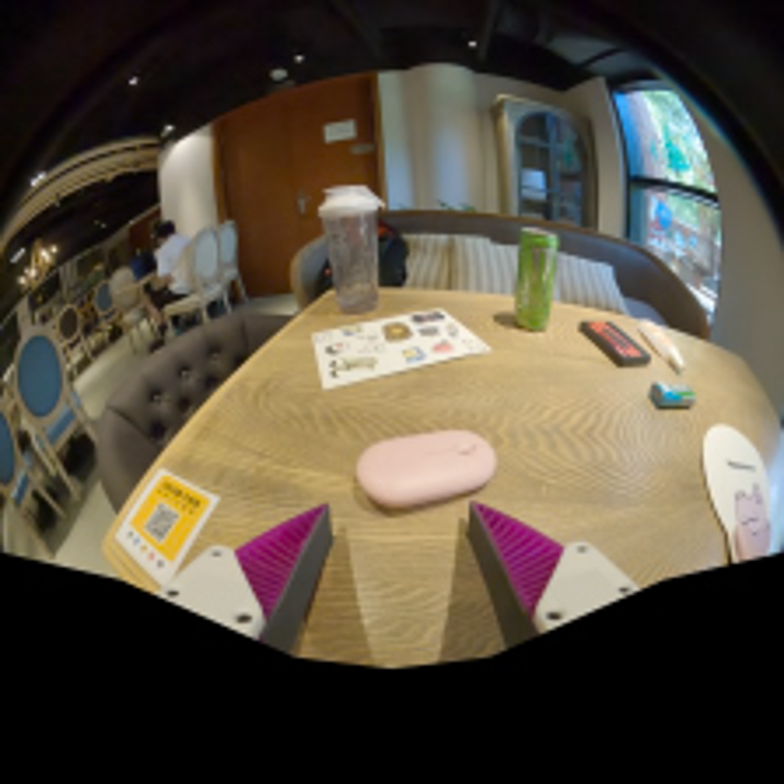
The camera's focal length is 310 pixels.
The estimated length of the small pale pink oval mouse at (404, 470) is 10.3 centimeters.
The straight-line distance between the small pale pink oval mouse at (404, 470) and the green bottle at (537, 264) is 33.8 centimeters.
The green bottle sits 36.6 centimeters from the camera.
